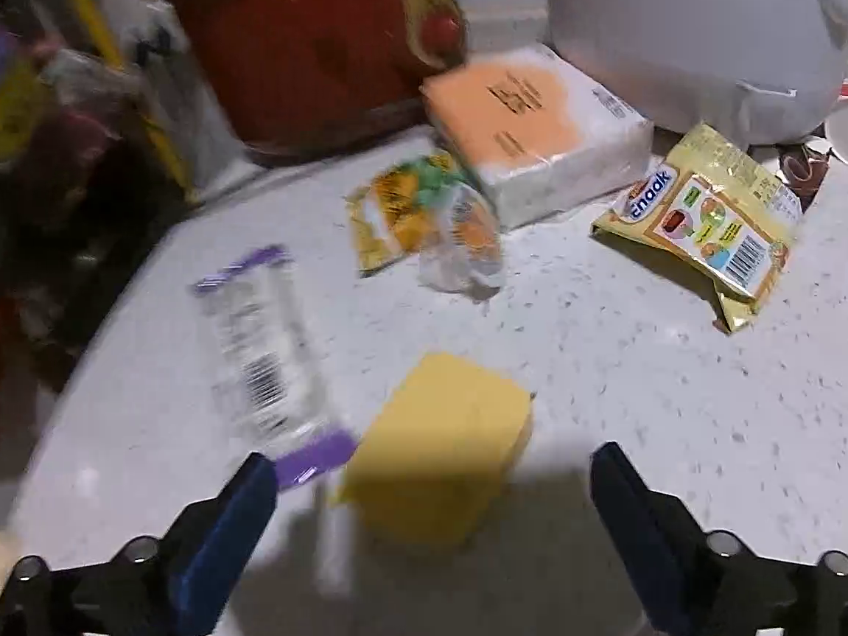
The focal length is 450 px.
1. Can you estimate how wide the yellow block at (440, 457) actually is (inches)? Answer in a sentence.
I'd estimate 1.8 inches.
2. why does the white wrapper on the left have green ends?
its ends are actually purple, not green.
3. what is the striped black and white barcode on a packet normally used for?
scanning at a checkout
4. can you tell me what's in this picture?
a robot gripper is reaching over a speckled white surface with a yellow block, several packets and wrappers, and an orange and white package on it.
